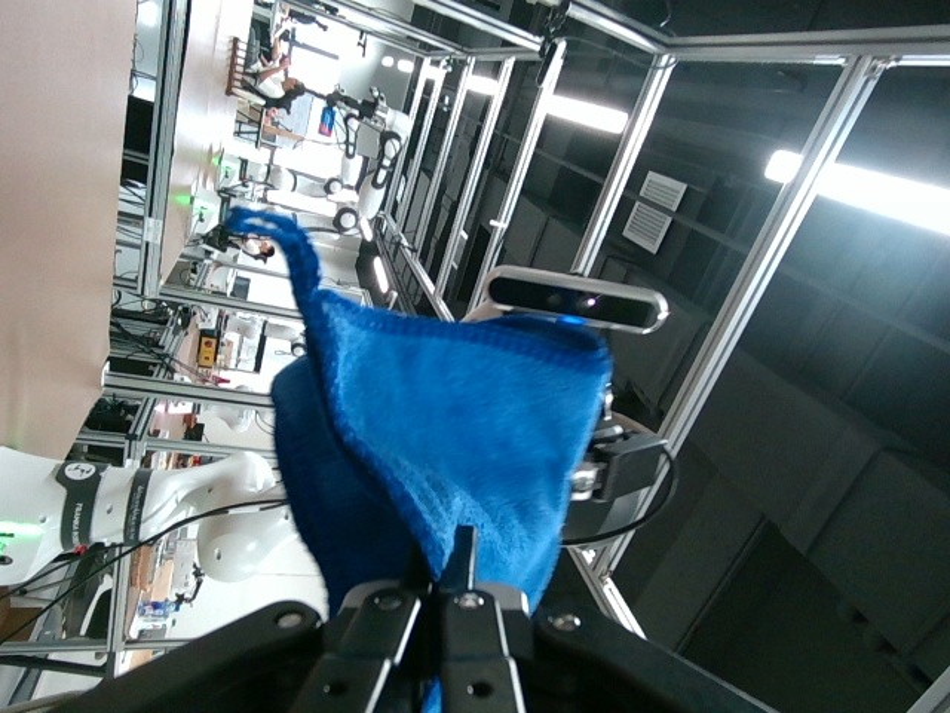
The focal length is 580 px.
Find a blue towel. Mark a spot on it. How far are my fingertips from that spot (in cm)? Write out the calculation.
Where the fingertips would meet: at (443, 580), depth ≈ 16.4 cm
Blue towel: at (423, 427), depth ≈ 17.6 cm
Forward = object depth - fingertip depth = 17.6 - 16.4 = 1.2 cm
Right of the fingertips ≈ -0.7 cm
Down from the fingertips ≈ -4.3 cm
Distance = sqrt(forward^2 + right^2 + down^2) = sqrt(1.2^2 + (-0.7)^2 + (-4.3)^2) = 4.5 cm
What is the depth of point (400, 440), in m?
0.17
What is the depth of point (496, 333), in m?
0.20
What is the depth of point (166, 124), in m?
1.70
